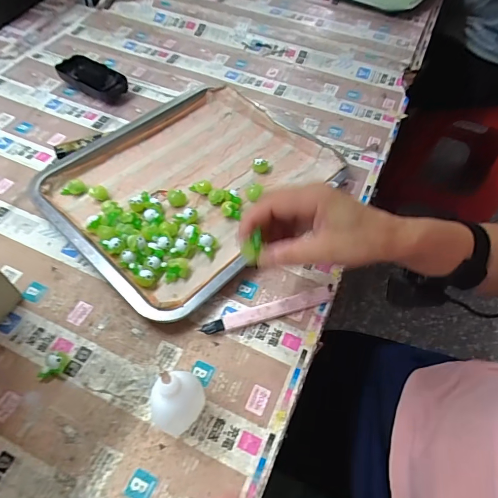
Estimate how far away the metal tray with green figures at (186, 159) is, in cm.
46.4
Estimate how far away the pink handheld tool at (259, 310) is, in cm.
37.9
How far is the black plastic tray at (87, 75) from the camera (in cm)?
57.4
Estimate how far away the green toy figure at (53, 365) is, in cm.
34.0
